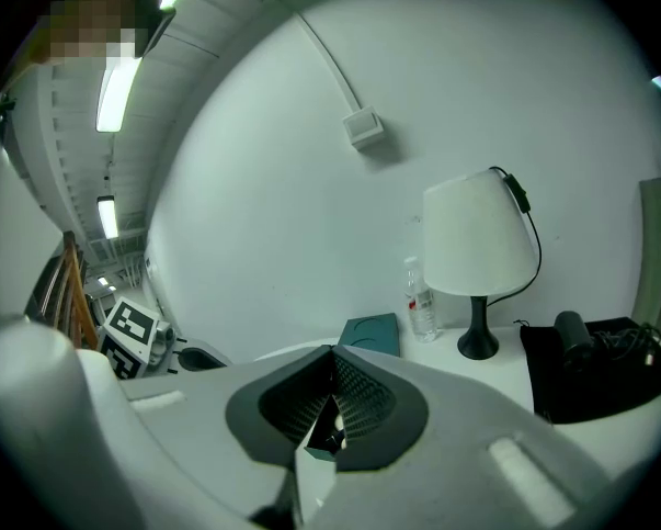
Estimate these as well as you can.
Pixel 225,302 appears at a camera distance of 89.6 cm.
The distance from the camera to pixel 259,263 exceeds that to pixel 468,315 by 30.0 cm.
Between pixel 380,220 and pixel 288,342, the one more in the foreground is pixel 380,220.
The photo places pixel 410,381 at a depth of 6.1 cm.
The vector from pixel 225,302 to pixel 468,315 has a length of 114.6 cm.
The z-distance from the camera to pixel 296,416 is 6.9 cm.
